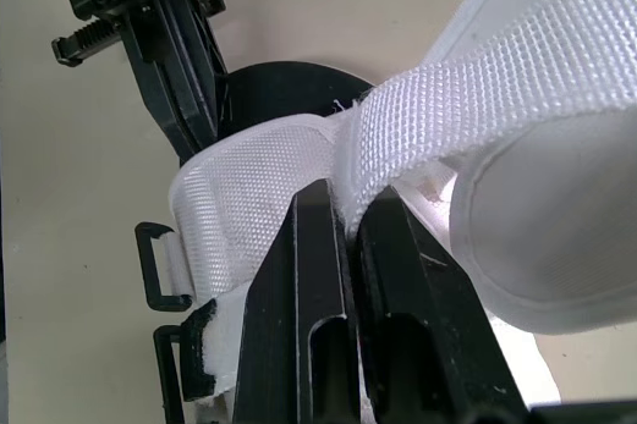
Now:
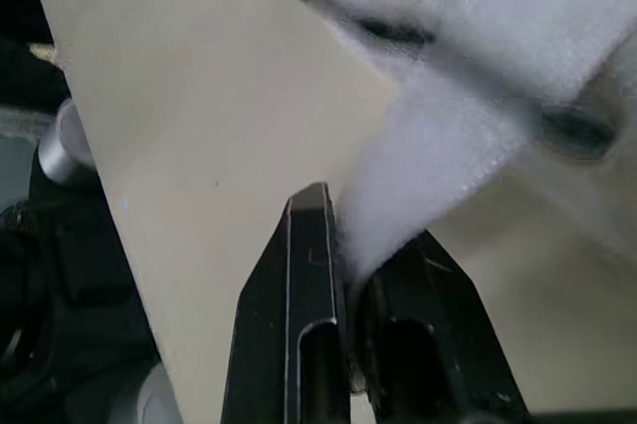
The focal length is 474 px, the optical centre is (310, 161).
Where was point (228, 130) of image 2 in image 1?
[105, 229]
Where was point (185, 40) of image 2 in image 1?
[98, 140]
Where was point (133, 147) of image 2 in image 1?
[35, 202]
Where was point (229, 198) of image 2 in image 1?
[90, 280]
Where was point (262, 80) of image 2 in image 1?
[139, 206]
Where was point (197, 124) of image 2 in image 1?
[86, 211]
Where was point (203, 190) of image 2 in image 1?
[75, 264]
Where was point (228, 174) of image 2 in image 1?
[94, 261]
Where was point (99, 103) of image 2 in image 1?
[19, 149]
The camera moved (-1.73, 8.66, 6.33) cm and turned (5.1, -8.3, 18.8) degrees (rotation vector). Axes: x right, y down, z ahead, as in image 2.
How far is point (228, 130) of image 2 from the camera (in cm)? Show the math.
Match in image 1: (105, 229)
Lens distortion: small
With the camera's turn undone = (105, 229) rotated by (-5.1, 8.3, -18.8) degrees = (216, 318)
Disparity in y = 318 - 130 = 188 px
Pixels from centre = 318 - 161 = 157 px
Depth = (focal length × move down - pixels from centre × move ahead) / disparity = (474 × 8.66 - 157 × 6.33) / 188 = (4104.84 - 993.81) / 188 = 3111.03 / 188 = 16.5 cm
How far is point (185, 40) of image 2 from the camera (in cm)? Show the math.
Match in image 1: (98, 140)
Lens distortion: small
With the camera's turn undone = (98, 140) rotated by (-5.1, 8.3, -18.8) degrees = (185, 237)
Disparity in y = 237 - 40 = 197 px
Pixels from centre = 237 - 161 = 76 px
Depth = (focal length × move down - pixels from centre × move ahead) / disparity = (474 × 8.66 - 76 × 6.33) / 197 = (4104.84 - 481.08) / 197 = 3623.76 / 197 = 18.4 cm
